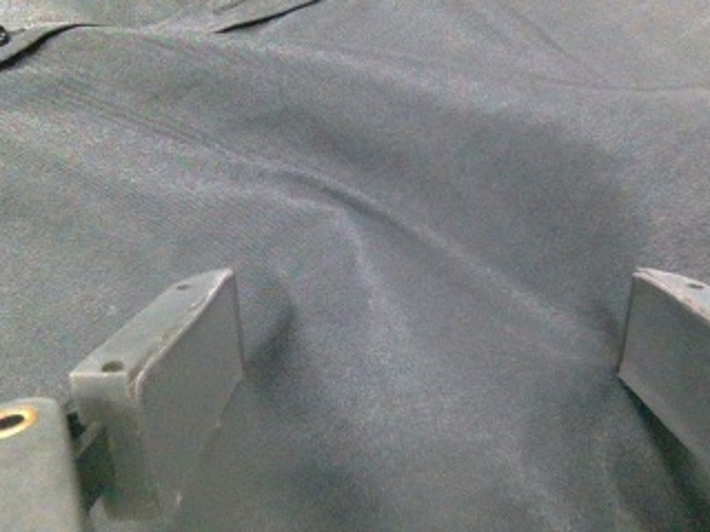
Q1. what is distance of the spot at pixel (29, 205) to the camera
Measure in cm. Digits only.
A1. 17.5

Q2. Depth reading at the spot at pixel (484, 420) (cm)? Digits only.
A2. 10.1

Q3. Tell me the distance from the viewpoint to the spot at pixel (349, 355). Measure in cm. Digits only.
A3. 11.6

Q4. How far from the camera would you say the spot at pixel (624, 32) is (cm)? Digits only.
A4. 19.9

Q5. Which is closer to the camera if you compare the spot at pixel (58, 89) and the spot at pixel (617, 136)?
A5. spot at pixel (617, 136)

